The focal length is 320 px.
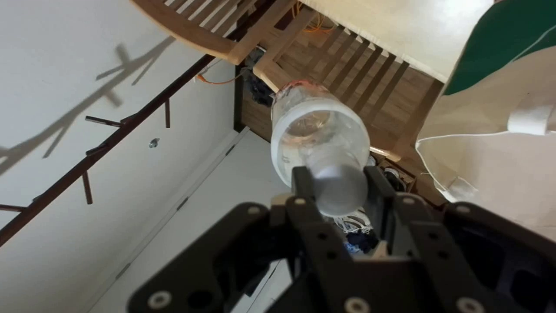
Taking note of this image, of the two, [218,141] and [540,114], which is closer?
[540,114]

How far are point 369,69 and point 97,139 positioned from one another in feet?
5.197

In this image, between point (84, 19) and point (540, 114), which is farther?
point (84, 19)

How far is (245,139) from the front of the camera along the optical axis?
2948 millimetres

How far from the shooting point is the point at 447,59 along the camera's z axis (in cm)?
64.8

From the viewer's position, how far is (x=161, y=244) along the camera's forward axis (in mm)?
2647

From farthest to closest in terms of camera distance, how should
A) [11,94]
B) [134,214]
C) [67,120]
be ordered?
[134,214]
[67,120]
[11,94]

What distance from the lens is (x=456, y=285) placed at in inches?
2.94

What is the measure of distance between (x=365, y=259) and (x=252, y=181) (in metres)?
2.713

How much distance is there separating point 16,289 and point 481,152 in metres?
2.486

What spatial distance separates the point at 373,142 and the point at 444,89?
14.87 inches

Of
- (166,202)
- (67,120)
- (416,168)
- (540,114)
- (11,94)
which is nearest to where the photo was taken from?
(540,114)

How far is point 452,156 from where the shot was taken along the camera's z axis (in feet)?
1.451

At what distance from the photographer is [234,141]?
2.953m

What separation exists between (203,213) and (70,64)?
1.582 metres

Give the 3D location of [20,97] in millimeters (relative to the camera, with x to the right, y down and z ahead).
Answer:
(-1085, -249, 1333)

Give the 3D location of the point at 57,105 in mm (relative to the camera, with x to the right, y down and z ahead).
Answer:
(-1044, -241, 1494)

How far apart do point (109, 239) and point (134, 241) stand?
0.336 metres

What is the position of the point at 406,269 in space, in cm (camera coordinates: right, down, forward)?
(3.7, 3.2, 9.2)

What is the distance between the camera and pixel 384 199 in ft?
0.440

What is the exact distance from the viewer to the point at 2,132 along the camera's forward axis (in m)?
1.353

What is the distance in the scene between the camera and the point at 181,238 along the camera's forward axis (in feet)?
8.697

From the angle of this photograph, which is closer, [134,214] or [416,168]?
[416,168]
